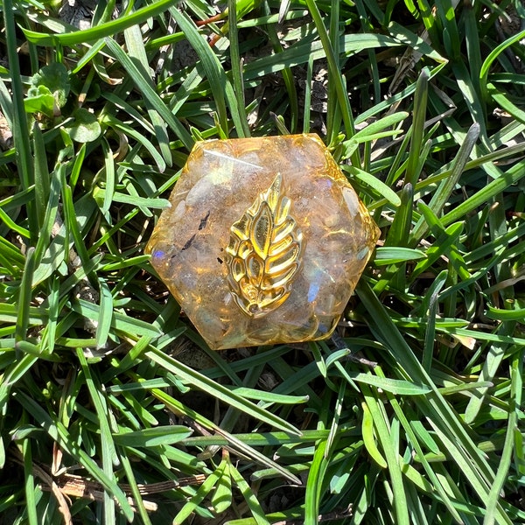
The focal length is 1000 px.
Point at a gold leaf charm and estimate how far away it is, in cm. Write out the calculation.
Pixel: (264, 252)
Endpoints: (254, 317), (278, 173)
Size in the image = √((278 − 254)² + (317 − 173)²) = 146 px
Actual size ≈ 2.6 cm
Distance = focal length × actual size / size in the image = 1000 × 2.6 / 146 = 17.8 cm
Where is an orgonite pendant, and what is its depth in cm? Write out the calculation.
Pixel: (262, 240)
Endpoints: (204, 338), (321, 142)
Size in the image = √((321 − 204)² + (338 − 142)²) = 228 px
Actual size ≈ 4.1 cm
Distance = focal length × actual size / size in the image = 1000 × 4.1 / 228 = 18.0 cm
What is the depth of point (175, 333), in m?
0.186
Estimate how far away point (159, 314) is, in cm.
18.8
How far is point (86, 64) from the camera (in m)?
0.188
